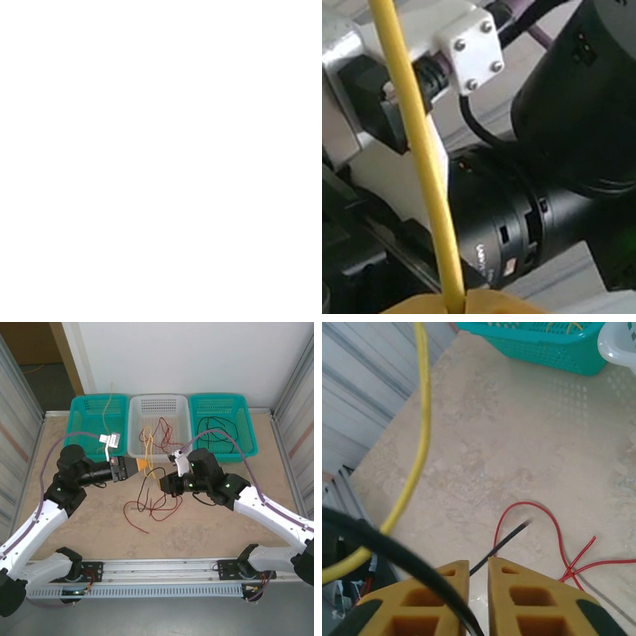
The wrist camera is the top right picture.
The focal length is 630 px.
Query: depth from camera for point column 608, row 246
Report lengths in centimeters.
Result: 27.9 centimeters from the camera.
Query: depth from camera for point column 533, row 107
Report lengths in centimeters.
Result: 22.3 centimeters from the camera.
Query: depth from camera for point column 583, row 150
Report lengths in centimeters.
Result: 21.5 centimeters from the camera.
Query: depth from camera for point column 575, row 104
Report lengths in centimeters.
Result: 20.7 centimeters from the camera.
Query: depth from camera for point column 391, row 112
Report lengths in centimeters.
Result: 16.1 centimeters from the camera.
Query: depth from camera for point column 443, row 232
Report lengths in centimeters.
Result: 9.3 centimeters from the camera.
